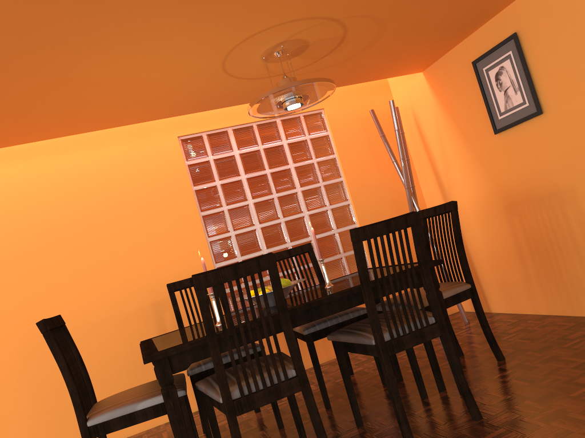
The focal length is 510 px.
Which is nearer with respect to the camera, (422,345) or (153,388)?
(153,388)

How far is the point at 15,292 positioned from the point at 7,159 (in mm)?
784

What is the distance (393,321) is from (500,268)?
1.71m

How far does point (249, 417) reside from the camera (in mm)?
2688

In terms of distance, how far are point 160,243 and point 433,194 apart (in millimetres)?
1969

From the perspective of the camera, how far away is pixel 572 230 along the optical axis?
2678 mm

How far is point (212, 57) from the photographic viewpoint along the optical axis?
226 centimetres

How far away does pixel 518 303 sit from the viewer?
3.18m

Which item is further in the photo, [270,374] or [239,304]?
[239,304]

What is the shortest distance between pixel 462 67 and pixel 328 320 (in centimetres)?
179

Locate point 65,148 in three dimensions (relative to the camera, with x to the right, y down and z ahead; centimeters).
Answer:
(-139, -43, 311)

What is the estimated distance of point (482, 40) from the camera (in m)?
2.92

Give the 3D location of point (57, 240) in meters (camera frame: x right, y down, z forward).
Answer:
(-1.40, 0.13, 3.02)

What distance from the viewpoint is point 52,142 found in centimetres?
309

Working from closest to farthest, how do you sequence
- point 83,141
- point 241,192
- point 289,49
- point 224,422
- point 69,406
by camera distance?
1. point 289,49
2. point 224,422
3. point 69,406
4. point 83,141
5. point 241,192

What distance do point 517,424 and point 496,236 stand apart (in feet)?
5.51

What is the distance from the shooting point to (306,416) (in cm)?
244

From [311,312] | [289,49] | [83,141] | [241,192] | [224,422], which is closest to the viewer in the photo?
[311,312]

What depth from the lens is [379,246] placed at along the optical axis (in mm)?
3664

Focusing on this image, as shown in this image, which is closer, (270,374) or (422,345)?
(270,374)

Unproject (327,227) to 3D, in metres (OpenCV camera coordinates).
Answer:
(0.25, 0.06, 3.58)

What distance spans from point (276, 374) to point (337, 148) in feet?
7.46

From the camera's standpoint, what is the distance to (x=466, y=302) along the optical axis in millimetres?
3678
